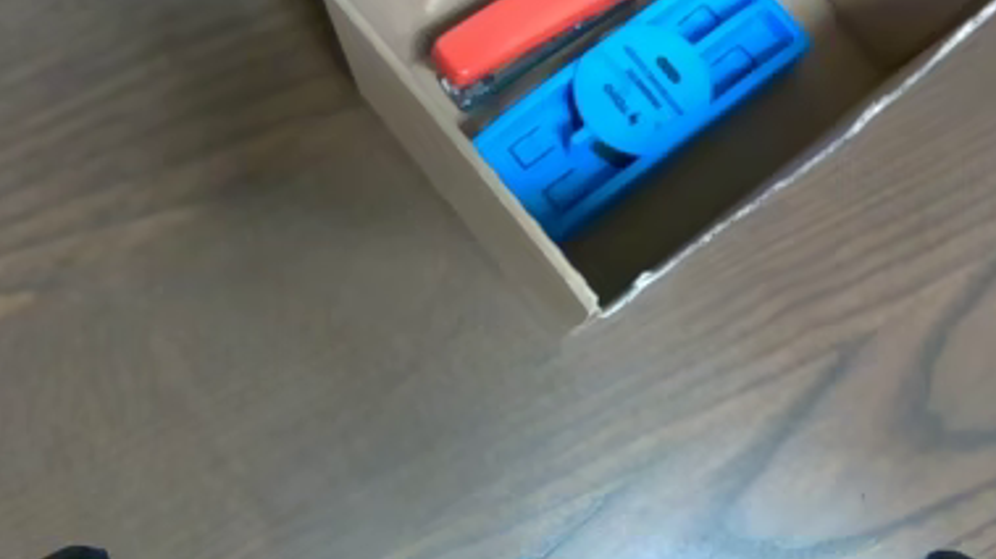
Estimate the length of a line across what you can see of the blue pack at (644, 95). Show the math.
Real size ≈ 5.2 cm
Edge pixels: (601, 40), (682, 144)
Size in pixels = √((682 − 601)² + (144 − 40)²) = 132 px
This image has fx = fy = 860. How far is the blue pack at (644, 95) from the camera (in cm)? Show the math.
Distance from the camera = focal length × real size ÷ size in pixels = 860 × 5.2 ÷ 132 = 33.9 cm
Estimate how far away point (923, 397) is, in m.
0.348
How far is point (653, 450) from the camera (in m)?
0.342
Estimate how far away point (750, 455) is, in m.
0.342
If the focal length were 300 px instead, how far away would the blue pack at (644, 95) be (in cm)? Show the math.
Distance from the camera = focal length × real size ÷ size in pixels = 300 × 5.2 ÷ 132 = 11.8 cm
